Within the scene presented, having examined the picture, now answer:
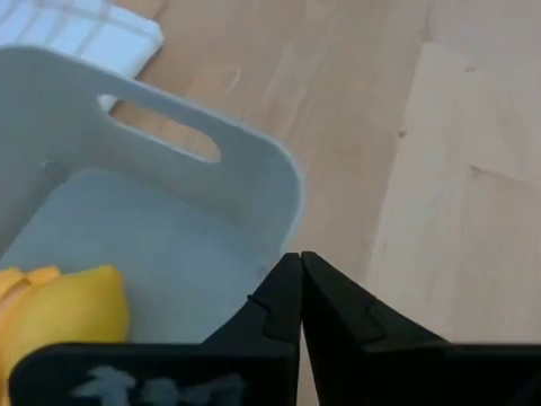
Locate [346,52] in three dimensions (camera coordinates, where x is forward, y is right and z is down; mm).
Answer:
(291, 61, -121)

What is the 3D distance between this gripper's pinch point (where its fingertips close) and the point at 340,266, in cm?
10.7

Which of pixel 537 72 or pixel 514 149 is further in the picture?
pixel 537 72

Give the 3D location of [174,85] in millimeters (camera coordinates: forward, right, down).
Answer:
(260, -70, -85)

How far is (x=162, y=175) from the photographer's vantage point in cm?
19.4

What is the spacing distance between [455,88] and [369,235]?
15.3 cm

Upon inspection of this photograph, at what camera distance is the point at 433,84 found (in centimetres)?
28.5

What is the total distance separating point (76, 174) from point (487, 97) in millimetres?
299

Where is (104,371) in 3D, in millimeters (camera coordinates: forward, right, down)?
(33, -16, 16)

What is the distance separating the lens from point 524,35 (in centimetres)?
32.3

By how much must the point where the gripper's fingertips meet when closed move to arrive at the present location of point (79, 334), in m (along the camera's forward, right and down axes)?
(0.032, -0.085, 0.034)

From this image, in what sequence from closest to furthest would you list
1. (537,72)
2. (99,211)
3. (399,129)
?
(99,211)
(399,129)
(537,72)

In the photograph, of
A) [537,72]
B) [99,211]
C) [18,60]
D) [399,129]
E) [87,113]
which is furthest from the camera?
[537,72]

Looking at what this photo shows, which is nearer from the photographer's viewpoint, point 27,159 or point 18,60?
point 18,60

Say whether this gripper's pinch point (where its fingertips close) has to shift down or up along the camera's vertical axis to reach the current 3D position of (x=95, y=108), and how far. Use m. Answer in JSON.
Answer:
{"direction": "up", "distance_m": 0.063}

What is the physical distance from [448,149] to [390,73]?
7.7 cm

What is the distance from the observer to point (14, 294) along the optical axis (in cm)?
15.1

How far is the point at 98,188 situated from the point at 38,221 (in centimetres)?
3.5

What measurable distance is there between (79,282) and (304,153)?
0.503 feet

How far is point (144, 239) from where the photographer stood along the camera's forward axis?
0.196 metres

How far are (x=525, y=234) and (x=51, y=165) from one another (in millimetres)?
287

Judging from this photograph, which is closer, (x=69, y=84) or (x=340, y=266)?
(x=69, y=84)

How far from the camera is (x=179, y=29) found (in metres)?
0.285

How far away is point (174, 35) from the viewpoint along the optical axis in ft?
0.923

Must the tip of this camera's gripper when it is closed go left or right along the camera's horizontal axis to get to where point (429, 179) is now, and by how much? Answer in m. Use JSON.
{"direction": "right", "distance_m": 0.098}

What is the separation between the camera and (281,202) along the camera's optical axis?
165 millimetres

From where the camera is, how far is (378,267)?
212 mm
